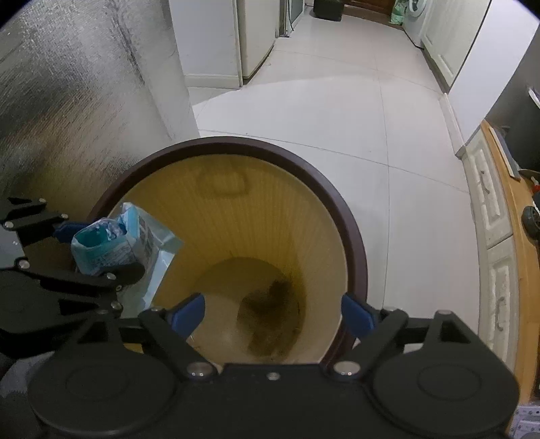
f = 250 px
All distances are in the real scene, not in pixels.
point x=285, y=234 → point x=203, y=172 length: 13 cm.
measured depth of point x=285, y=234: 31 cm.
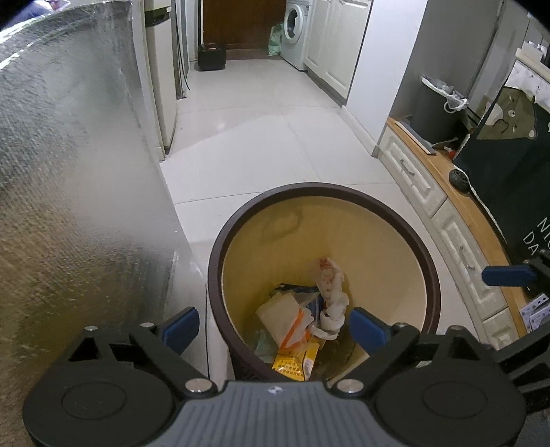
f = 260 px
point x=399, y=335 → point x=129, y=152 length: 33 cm.
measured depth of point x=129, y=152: 27 cm.
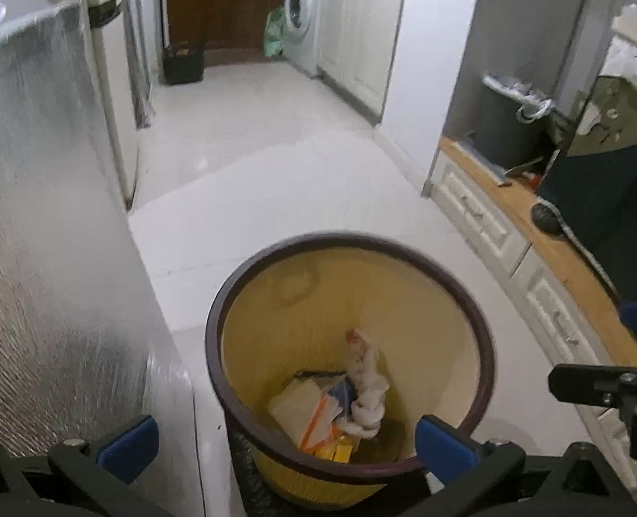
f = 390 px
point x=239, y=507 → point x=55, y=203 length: 63 cm.
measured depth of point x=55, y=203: 24 cm.
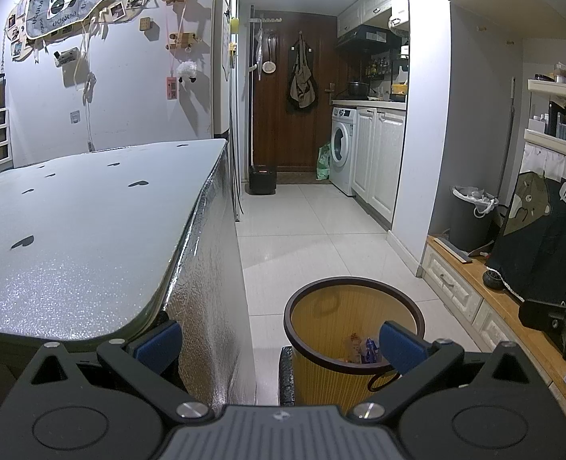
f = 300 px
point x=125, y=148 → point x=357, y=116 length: 218 cm.
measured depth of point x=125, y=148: 70 cm.
